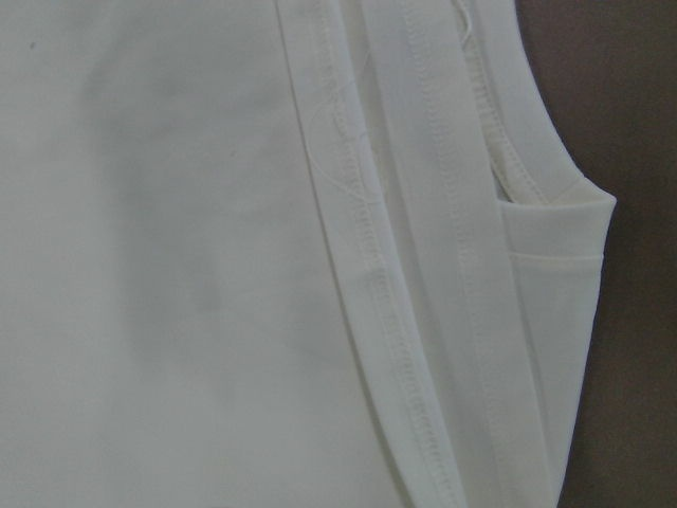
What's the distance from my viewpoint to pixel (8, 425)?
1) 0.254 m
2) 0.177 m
1
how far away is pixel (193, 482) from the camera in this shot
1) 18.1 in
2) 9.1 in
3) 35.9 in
2
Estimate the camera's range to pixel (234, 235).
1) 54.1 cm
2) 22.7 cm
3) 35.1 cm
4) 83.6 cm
2
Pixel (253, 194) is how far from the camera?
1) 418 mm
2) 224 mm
2
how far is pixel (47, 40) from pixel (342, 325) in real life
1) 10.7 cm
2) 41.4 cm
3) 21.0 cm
3
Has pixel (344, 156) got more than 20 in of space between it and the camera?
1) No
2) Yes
1
